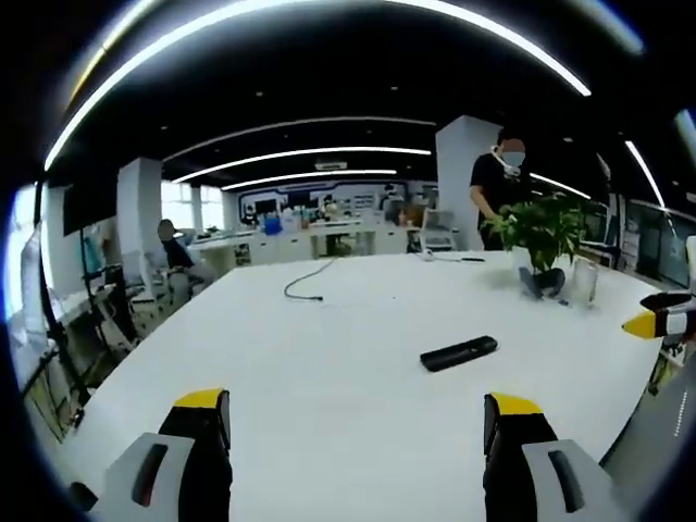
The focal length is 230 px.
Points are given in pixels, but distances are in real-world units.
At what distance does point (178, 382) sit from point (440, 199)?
3.904 m

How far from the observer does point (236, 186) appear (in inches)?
178.51

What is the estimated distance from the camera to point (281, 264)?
107.5cm

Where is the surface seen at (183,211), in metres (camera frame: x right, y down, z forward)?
(-3.644, -1.407, 3.566)

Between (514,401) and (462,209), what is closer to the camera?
(514,401)

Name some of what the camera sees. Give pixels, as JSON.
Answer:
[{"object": "loose cable", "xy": [289, 286]}]

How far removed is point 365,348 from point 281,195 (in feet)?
16.414

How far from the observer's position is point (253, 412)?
0.804ft

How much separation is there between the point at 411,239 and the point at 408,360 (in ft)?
8.826

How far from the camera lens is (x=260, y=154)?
3.730 m

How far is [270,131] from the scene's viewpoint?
3155 millimetres

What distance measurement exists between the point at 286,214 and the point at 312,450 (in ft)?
11.335

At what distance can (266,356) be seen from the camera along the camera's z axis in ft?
1.227

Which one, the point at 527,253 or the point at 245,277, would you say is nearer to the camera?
the point at 527,253

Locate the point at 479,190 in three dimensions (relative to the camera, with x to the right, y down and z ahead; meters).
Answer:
(0.851, -0.633, 1.398)

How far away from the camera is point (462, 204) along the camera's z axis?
2.918m

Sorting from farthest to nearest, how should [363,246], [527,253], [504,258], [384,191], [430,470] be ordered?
[384,191]
[363,246]
[504,258]
[527,253]
[430,470]

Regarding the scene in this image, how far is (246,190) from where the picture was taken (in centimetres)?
461.5
